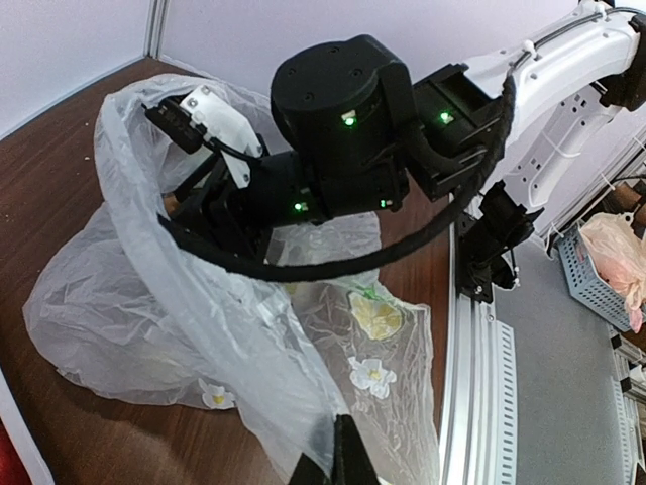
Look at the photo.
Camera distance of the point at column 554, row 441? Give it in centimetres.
It's roughly 36.8 cm from the lens.
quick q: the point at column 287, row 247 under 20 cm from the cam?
no
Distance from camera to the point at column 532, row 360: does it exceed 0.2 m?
yes
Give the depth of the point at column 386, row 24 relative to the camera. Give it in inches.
Looks like 19.8 in.
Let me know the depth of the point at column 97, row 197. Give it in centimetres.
I'd say 34.1 cm.
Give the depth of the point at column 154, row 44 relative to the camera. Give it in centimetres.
The point at column 154, row 44 sits about 59.1 cm away.
